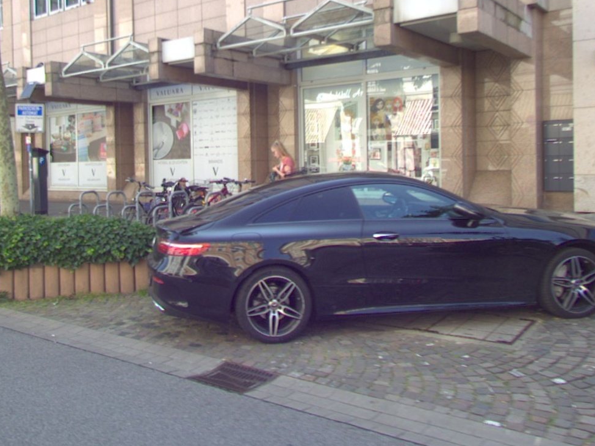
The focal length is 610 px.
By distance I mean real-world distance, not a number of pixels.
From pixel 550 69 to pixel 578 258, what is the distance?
7386mm

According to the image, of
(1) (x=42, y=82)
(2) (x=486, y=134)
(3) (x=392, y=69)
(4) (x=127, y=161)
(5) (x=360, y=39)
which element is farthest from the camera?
(4) (x=127, y=161)

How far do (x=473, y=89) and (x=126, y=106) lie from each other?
423 inches

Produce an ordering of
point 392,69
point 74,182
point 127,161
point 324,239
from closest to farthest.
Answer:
point 324,239 < point 392,69 < point 127,161 < point 74,182

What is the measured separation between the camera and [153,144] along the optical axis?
17946 millimetres

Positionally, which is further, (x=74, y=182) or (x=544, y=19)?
(x=74, y=182)

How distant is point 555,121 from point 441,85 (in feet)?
7.28

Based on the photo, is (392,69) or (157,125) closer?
(392,69)

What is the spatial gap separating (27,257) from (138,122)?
11.4 metres

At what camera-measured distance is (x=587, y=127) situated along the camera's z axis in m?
11.6

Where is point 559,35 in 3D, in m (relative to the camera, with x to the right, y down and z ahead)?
(4.94, -3.51, 12.21)

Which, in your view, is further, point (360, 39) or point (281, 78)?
point (281, 78)

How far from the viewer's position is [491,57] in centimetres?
1310

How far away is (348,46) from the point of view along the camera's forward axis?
44.4 ft

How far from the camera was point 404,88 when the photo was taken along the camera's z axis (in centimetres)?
1418

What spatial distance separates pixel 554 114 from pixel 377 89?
3847 millimetres

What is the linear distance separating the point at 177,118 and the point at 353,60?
6.01 metres

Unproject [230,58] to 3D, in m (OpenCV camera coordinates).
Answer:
(-1.44, -3.44, 12.87)

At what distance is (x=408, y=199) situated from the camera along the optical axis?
24.0 ft

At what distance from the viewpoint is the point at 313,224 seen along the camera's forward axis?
567cm

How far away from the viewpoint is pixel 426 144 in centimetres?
1381

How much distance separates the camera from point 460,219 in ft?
19.0

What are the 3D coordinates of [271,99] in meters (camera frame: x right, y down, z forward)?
(-0.71, -3.19, 16.12)
